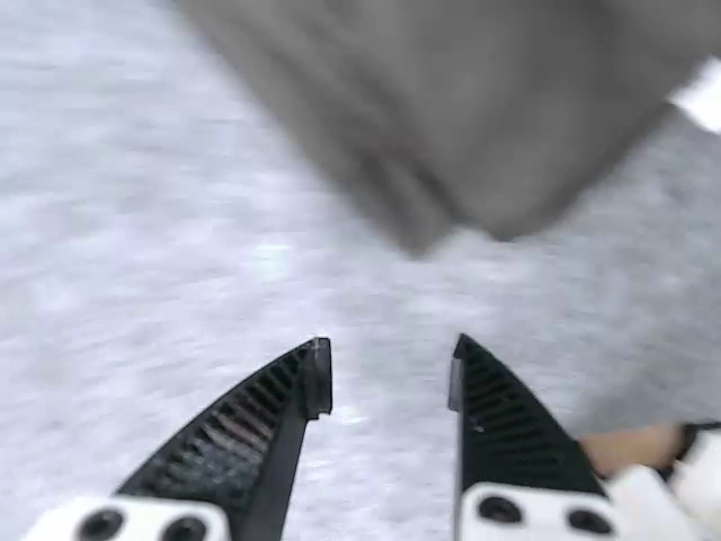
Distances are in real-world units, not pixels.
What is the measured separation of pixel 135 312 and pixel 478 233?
109 millimetres

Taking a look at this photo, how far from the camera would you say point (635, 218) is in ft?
0.485

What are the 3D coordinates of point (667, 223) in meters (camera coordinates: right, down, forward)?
(0.092, -0.012, 0.148)

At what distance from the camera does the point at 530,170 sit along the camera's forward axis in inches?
5.57

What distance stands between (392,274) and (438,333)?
0.026 m

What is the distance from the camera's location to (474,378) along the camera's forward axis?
114 mm

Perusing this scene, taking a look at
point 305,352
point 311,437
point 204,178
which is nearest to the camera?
point 305,352

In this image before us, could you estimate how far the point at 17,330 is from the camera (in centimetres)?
16.6

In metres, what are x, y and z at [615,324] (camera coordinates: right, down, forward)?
(0.085, 0.018, 0.163)

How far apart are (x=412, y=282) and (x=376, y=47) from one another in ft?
0.221

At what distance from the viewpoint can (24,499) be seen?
0.198m

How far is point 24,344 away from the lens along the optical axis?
0.168m

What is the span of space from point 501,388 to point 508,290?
55 millimetres

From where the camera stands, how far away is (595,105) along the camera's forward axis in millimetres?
134

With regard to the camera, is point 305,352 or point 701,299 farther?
point 701,299

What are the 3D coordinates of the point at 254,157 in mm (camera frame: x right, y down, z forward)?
(-26, -30, 141)

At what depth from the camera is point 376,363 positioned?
0.558ft

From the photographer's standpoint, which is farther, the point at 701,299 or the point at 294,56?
the point at 701,299

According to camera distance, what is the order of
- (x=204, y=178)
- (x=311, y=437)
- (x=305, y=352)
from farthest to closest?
(x=311, y=437) → (x=204, y=178) → (x=305, y=352)

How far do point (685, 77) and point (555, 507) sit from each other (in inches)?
4.55

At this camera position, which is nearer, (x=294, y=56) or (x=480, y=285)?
(x=294, y=56)

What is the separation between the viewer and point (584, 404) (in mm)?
176

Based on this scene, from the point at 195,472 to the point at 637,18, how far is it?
13.9cm
